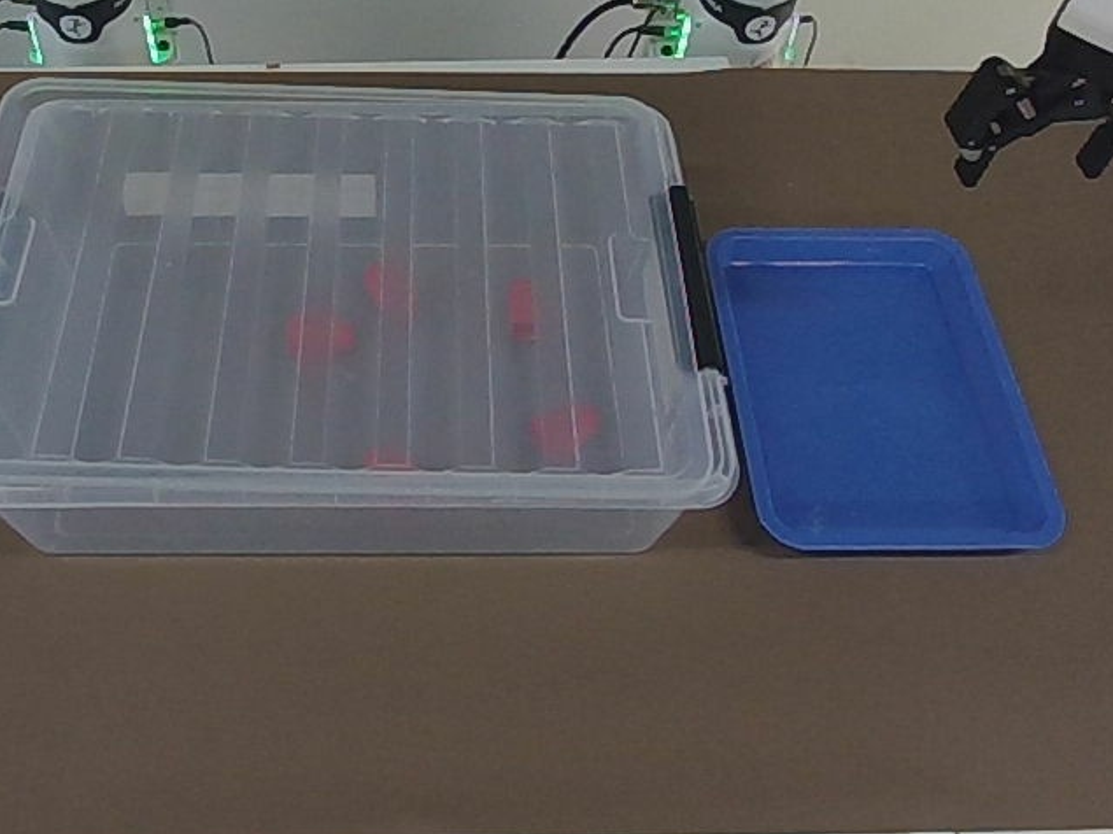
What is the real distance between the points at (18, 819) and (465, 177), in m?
0.602
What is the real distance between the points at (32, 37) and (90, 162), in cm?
51.9
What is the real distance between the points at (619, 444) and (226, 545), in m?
0.350
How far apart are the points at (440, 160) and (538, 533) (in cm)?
33.3
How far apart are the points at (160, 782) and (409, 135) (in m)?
0.557
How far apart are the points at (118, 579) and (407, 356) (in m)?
0.317
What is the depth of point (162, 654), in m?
0.860
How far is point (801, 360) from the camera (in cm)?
102.3
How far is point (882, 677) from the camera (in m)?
0.858
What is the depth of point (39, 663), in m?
0.855
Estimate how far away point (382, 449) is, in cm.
77.5
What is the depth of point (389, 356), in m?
0.821
